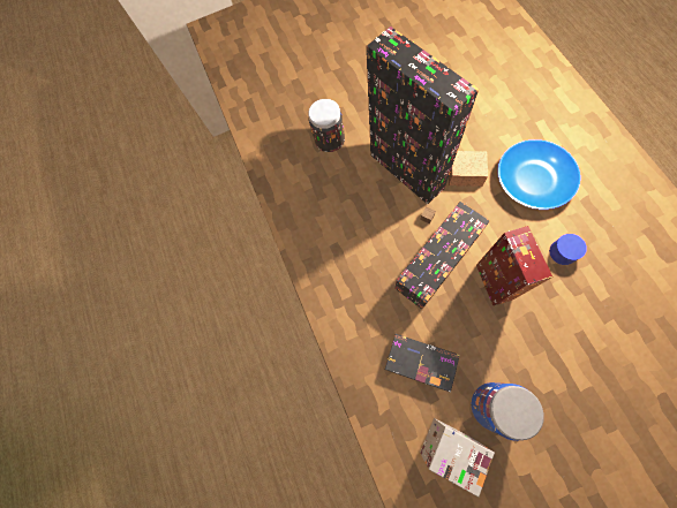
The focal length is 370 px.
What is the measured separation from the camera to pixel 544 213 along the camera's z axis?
29.69 inches

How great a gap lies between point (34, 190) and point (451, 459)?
211.9 cm

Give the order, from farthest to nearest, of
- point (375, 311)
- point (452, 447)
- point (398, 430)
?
point (375, 311) → point (398, 430) → point (452, 447)

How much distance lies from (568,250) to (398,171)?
14.44 inches

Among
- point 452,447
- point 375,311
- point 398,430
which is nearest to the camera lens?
point 452,447

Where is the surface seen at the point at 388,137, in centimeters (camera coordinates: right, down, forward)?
(9.7, -22.7, 71.6)

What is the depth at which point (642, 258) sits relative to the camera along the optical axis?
2.310 ft

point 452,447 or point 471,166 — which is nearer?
point 452,447

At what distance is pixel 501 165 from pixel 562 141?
166mm

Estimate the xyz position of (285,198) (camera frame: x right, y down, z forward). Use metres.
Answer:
(-0.118, -0.125, 0.830)

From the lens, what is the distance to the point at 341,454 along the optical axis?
4.202 feet

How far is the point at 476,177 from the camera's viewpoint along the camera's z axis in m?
0.758

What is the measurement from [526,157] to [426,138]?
1.043 feet

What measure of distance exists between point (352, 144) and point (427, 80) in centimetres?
33.8

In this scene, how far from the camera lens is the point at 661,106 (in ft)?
5.156

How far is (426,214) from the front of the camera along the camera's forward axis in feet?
2.486

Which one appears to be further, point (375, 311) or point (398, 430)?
point (375, 311)

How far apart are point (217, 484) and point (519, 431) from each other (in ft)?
3.839

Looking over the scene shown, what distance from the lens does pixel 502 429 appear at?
532 millimetres

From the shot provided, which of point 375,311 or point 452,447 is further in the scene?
point 375,311

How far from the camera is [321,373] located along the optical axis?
4.510ft

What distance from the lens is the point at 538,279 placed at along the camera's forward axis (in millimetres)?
540

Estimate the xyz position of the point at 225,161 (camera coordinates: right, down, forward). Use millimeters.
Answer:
(-520, -427, 1719)
